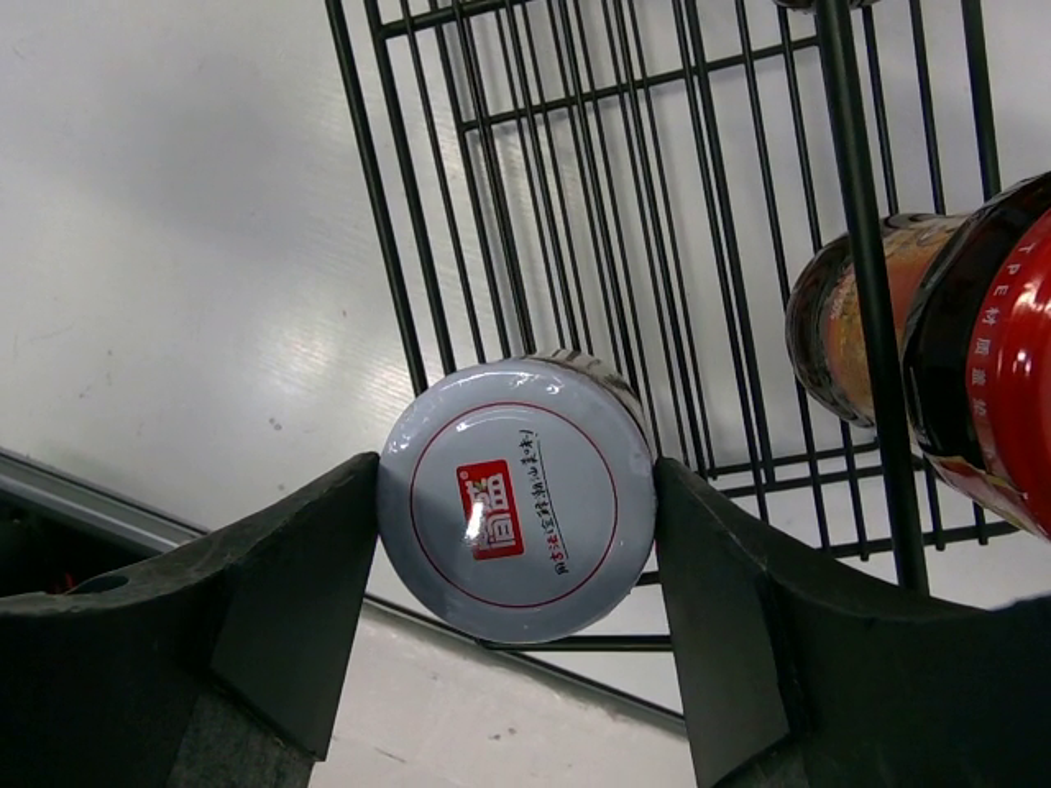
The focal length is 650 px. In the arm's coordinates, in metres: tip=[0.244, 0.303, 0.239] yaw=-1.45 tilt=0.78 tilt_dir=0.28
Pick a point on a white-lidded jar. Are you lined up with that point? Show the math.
White-lidded jar: at (518, 498)
Spot straight below the gripper: (516, 470)
Error right in the image ≈ 0.004 m
Error up in the image ≈ -0.003 m
Image right, in the arm's axes = (cos(yaw), sin(yaw)) = (cos(-1.45), sin(-1.45)) = (0.121, -0.993)
Image up, in the arm's axes = (-sin(yaw), cos(yaw)) = (0.993, 0.121)
Move = error right × image right + error up × image up = 0.004 × (0.121, -0.993) + (-0.003) × (0.993, 0.121) = (-0.002, -0.004) m
Goal = tip + move = (0.244, 0.303) + (-0.002, -0.004) = (0.242, 0.299) m
Distance to move = √((-0.002)² + (-0.004)²) = 0.004 m
Lined up (within 0.02 m)? 0.004 < 0.02, so yes
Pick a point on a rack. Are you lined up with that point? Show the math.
Rack: at (493, 197)
Spot straight below the gripper: (516, 470)
Error right in the image ≈ -0.054 m
Error up in the image ≈ 0.099 m
Image right, in the arm's axes = (cos(yaw), sin(yaw)) = (cos(-1.45), sin(-1.45)) = (0.121, -0.993)
Image up, in the arm's axes = (-sin(yaw), cos(yaw)) = (0.993, 0.121)
Move = error right × image right + error up × image up = -0.054 × (0.121, -0.993) + 0.099 × (0.993, 0.121) = (0.092, 0.066) m
Goal = tip + move = (0.244, 0.303) + (0.092, 0.066) = (0.336, 0.369) m
Distance to move = √(0.092² + 0.066²) = 0.113 m
Lined up (within 0.02 m)? 0.113 ≥ 0.02, so no
